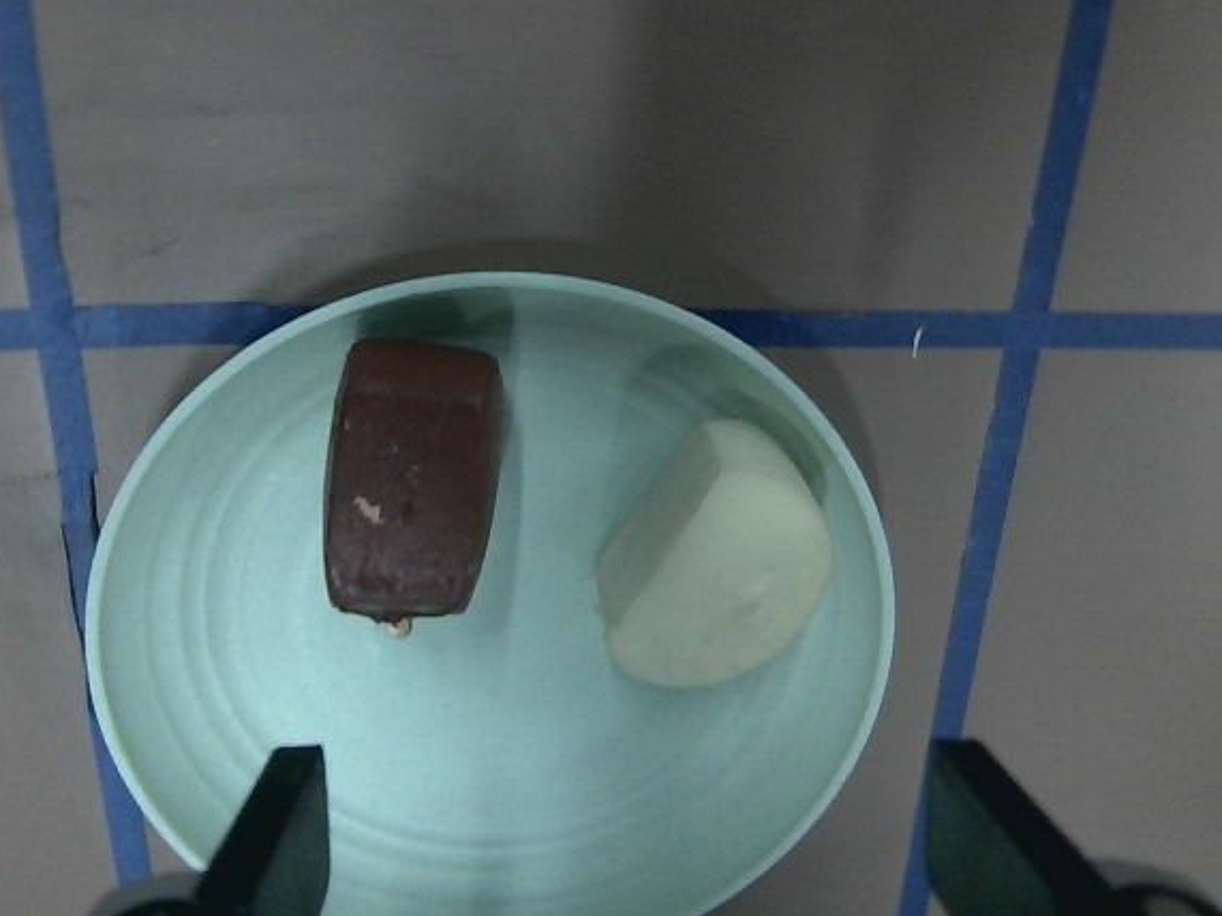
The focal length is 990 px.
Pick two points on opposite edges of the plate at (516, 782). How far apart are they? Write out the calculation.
Actual size: about 19.2 cm
Opposite edges: (90, 598), (891, 598)
Size in pixels = 891 - 90 = 801 px
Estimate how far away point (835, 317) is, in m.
0.25
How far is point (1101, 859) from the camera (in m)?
0.32
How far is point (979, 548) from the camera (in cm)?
27.4
